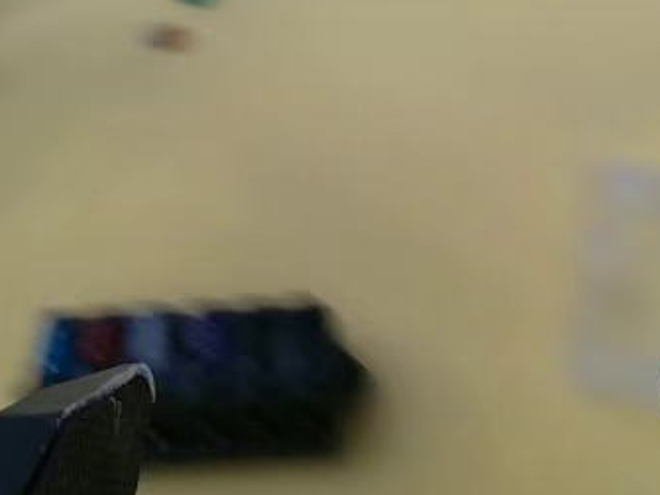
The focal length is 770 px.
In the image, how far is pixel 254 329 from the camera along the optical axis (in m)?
0.217

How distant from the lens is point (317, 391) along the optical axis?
20.4 centimetres

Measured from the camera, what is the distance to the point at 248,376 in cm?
20.7

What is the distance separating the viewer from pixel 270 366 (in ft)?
0.684

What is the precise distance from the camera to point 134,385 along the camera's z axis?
9.9 centimetres
